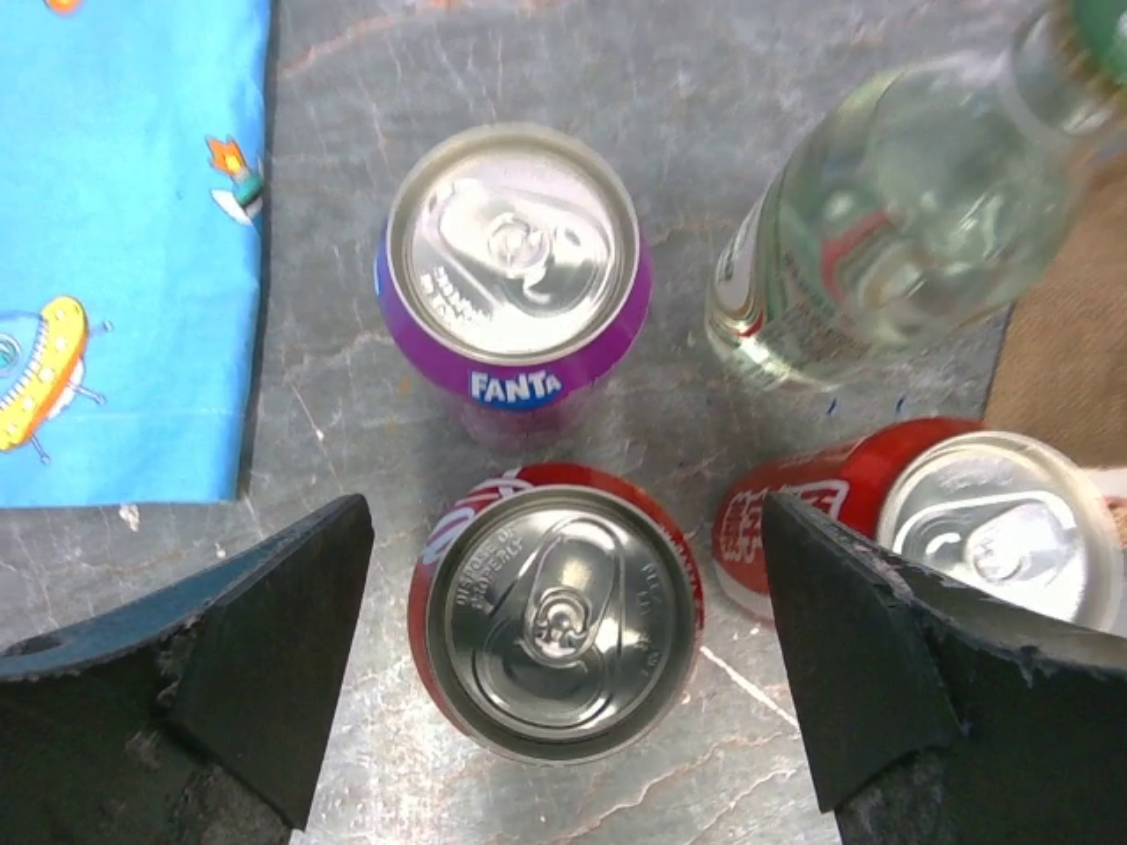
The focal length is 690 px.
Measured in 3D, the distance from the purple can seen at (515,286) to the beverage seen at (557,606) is 6.6 cm.
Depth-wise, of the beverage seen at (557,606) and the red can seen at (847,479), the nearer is the beverage.
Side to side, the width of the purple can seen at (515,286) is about 6.1 cm.
